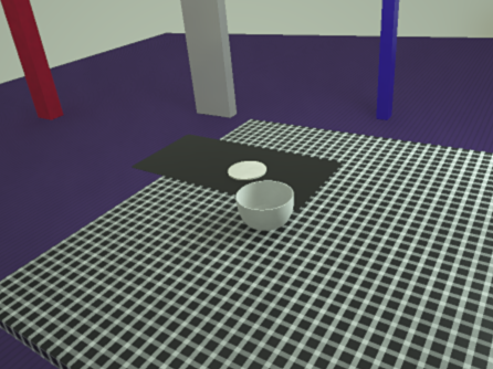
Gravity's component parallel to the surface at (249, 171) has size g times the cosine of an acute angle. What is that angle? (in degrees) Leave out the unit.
90
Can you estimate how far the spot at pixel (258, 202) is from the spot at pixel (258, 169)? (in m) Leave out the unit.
0.165
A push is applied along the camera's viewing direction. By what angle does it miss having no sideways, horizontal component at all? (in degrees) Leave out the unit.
61
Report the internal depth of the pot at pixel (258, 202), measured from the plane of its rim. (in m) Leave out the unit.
0.051
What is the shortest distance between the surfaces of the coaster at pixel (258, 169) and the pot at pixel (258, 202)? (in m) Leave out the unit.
0.118
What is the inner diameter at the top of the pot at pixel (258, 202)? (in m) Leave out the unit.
0.111
